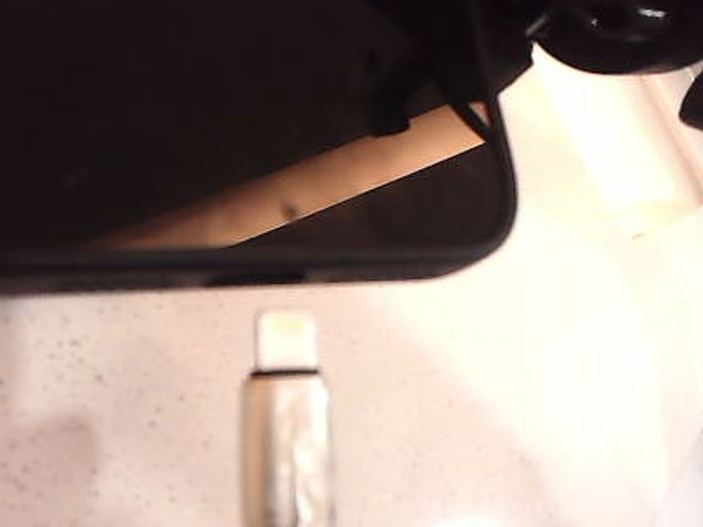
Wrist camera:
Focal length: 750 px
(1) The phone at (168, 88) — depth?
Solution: 8.3 centimeters
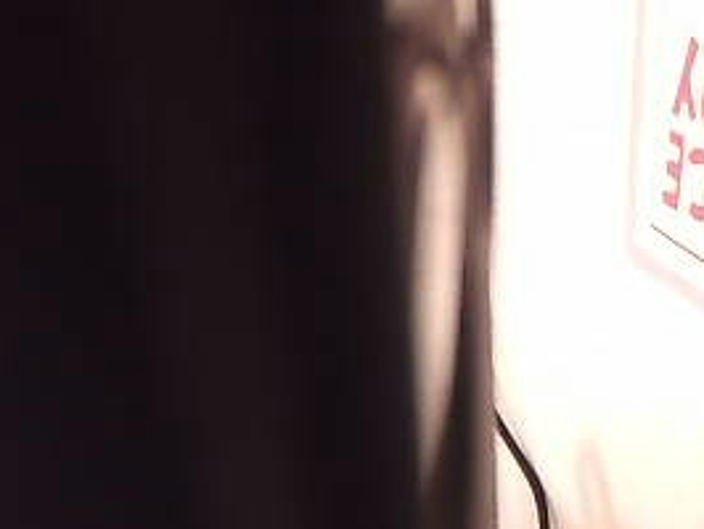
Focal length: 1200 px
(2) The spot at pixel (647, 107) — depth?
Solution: 24.4 centimeters
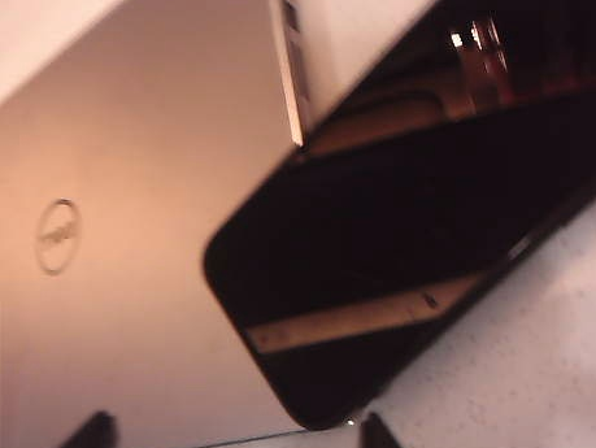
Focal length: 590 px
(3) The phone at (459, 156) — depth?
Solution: 18.1 centimeters
